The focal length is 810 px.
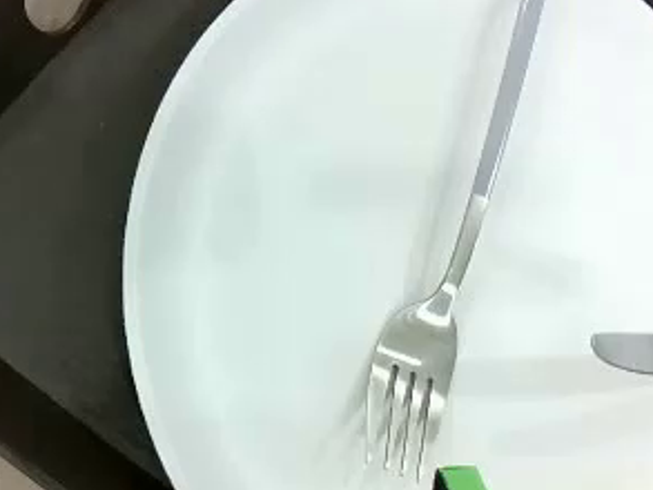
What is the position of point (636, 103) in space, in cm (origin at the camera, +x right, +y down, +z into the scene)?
(11.9, -5.4, 29.2)

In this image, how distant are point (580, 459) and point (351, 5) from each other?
0.171 meters

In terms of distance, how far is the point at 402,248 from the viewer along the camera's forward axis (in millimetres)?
255

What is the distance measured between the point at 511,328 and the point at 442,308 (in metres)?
0.027

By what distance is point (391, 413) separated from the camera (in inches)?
9.65

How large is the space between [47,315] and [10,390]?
0.085 feet

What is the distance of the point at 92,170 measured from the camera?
0.241 m

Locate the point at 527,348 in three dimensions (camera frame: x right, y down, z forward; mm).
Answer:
(68, 34, 265)

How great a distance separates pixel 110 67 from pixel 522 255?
0.149 m

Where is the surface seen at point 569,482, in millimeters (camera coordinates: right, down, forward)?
(85, 80, 263)

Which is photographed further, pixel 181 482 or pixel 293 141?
pixel 293 141

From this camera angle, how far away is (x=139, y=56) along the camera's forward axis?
25.1cm

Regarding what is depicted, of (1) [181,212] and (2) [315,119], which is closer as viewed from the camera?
(1) [181,212]

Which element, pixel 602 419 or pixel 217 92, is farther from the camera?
pixel 602 419

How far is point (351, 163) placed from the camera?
25.3 cm

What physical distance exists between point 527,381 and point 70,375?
0.147 metres

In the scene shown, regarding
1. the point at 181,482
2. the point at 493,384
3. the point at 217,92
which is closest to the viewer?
the point at 181,482

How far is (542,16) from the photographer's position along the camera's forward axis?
0.926 ft

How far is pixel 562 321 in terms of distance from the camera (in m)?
0.271

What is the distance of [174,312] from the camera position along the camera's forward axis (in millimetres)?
221

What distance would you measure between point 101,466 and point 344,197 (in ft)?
0.359

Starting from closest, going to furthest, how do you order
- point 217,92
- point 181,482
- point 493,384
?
point 181,482
point 217,92
point 493,384

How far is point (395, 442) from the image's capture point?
0.244 m
